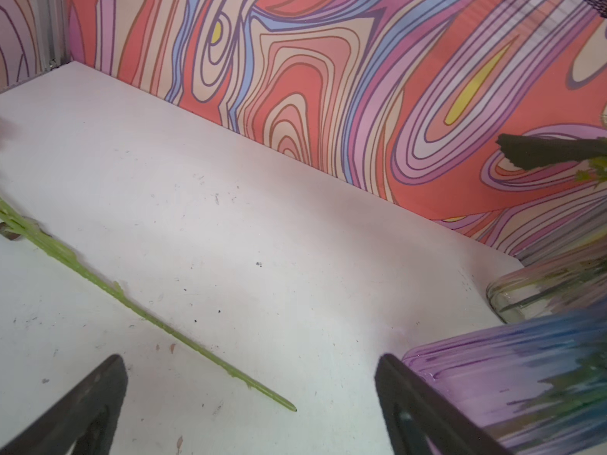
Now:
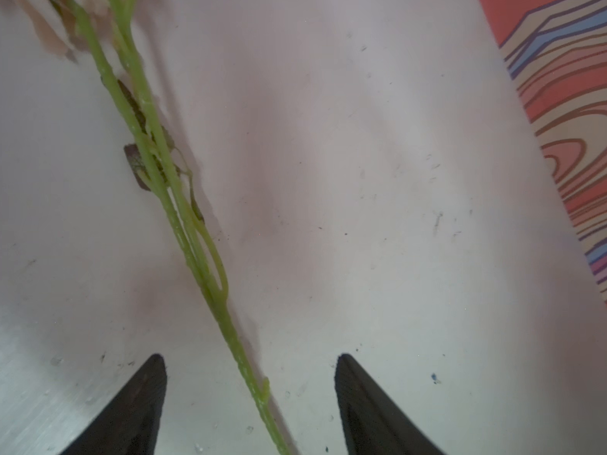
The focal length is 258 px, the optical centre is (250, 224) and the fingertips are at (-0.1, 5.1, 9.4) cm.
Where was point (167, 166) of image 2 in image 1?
[19, 220]
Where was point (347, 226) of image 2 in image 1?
[155, 218]
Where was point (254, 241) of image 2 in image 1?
[94, 242]
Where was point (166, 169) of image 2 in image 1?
[22, 223]
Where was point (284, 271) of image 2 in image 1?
[121, 248]
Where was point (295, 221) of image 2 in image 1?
[117, 227]
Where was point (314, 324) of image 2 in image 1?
[153, 265]
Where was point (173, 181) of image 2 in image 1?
[27, 226]
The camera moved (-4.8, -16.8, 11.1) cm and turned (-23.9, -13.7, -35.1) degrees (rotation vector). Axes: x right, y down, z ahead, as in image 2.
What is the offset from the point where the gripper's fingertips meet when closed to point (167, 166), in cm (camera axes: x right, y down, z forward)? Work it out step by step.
Match in image 1: (19, 220)
Lens distortion: small
Corrected for the turn = (19, 220) rotated by (23.9, 13.7, 35.1) degrees = (152, -4)
Disparity in y = -4 - 166 = -170 px
Pixels from centre = -4 - 224 = -228 px
Depth = (focal length · move down - pixels from centre · move ahead) / disparity = (258 · (-16.8) - (-228) · 11.1) / (-170) = (-4334.4 - (-2530.8)) / (-170) = -1803.6 / (-170) = 10.6 cm
Right of the camera ≈ -3.4 cm
Down from the camera ≈ -2.2 cm
Offset = (right, down, depth) - fingertips = (-3.4, -2.2, 10.6) - (-0.1, 5.1, 9.4) = (-3.3, -7.3, 1.2) cm
Between the fingers? no
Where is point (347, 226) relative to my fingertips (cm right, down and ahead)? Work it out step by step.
Match in image 1: (155, 218)
Lens distortion: small
Corrected for the turn = (155, 218) rotated by (23.9, 13.7, 35.1) degrees = (266, 70)
Disparity in y = 70 - 226 = -156 px
Pixels from centre = 70 - 224 = -154 px
Depth = (focal length · move down - pixels from centre · move ahead) / disparity = (258 · (-16.8) - (-154) · 11.1) / (-156) = (-4334.4 - (-1709.4)) / (-156) = -2625 / (-156) = 16.8 cm
Right of the camera = (x - centre x) · depth / focal length = (347 - 250) · 16.8 / 258 = 6.3 cm
Down from the camera = (y - centre y) · depth / focal length = (226 - 224) · 16.8 / 258 = 0.1 cm
Offset = (right, down, depth) - fingertips = (6.3, 0.1, 16.8) - (-0.1, 5.1, 9.4) = (6.4, -5.0, 7.4) cm
Between the fingers? no
